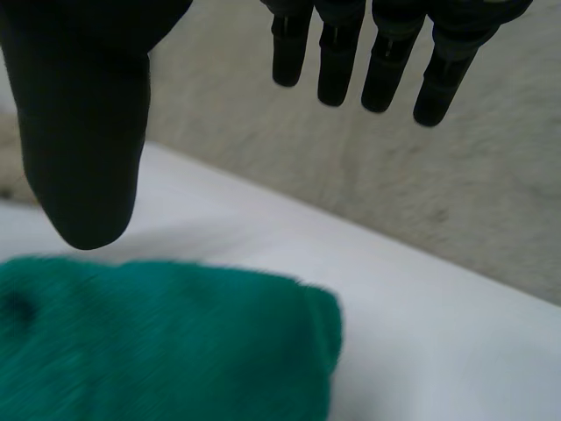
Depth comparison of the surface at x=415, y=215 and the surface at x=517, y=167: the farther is the surface at x=415, y=215.
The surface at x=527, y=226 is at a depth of 527 mm.
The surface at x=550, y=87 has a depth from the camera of 477 mm.
